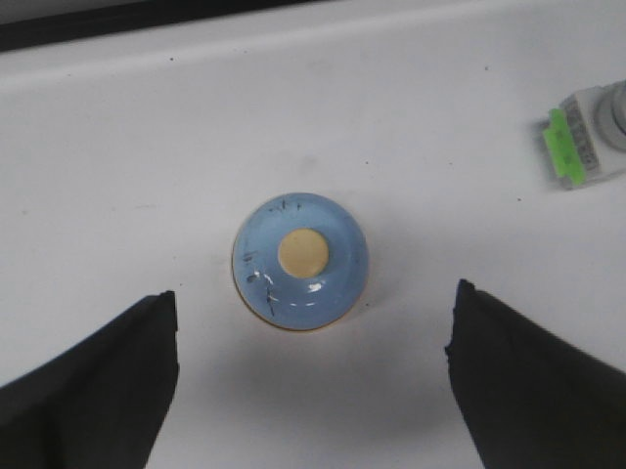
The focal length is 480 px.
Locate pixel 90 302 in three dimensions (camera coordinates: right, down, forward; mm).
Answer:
(-102, 41, 221)

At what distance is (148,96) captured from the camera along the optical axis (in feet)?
0.80

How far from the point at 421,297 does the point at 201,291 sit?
10.4 centimetres

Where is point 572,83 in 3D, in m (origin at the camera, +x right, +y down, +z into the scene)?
(0.137, -0.068, 0.256)

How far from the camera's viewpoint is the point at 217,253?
229 mm

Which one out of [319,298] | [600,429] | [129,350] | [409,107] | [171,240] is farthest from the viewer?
[409,107]

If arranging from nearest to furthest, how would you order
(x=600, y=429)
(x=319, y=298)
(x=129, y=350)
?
1. (x=600, y=429)
2. (x=129, y=350)
3. (x=319, y=298)

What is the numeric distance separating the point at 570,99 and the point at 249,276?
157mm

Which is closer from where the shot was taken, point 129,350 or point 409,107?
point 129,350

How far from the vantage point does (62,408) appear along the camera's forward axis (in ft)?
0.22

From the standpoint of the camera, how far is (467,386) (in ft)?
0.34

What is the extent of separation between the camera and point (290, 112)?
0.24m

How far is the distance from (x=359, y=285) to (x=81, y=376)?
141 mm

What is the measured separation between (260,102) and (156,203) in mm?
73

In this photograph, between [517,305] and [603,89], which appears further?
[517,305]

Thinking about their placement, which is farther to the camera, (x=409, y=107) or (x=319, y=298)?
(x=409, y=107)

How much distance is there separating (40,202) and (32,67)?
0.07 meters

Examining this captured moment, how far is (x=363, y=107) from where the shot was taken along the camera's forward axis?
0.813 feet

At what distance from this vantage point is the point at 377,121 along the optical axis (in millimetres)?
247

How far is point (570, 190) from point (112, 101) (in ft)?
0.77

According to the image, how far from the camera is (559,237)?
23.8cm

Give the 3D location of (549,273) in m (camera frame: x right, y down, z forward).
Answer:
(0.114, 0.029, 0.234)

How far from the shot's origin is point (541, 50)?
0.850 feet
